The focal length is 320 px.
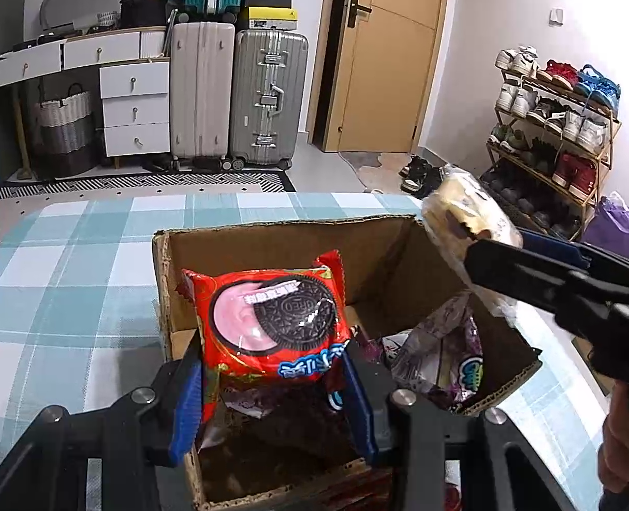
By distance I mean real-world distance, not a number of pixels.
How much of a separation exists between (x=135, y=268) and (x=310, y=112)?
2322mm

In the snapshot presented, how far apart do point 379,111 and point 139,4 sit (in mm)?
2008

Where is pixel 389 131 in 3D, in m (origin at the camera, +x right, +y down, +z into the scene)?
(0.684, -1.089, 2.644)

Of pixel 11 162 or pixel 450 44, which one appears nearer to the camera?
pixel 11 162

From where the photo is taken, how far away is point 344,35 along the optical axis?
1957mm

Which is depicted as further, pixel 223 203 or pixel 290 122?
pixel 290 122

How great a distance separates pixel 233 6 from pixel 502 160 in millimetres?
2046

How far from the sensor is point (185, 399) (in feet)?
0.240

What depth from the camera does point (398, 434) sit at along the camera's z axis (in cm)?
6.7

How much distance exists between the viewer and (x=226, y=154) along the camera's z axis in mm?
1963

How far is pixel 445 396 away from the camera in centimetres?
17.6

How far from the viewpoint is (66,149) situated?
1555 mm

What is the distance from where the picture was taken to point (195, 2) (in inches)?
52.18

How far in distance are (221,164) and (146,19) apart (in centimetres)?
109.8

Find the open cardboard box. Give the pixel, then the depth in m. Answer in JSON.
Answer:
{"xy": [386, 259], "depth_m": 0.337}

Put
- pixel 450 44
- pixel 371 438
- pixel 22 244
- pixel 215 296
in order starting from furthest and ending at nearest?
pixel 450 44
pixel 22 244
pixel 215 296
pixel 371 438

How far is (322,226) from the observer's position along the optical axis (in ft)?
0.932

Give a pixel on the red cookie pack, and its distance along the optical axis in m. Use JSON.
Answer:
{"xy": [273, 322], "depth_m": 0.100}

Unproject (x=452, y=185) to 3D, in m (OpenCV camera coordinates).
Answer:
(0.072, -0.035, 0.151)
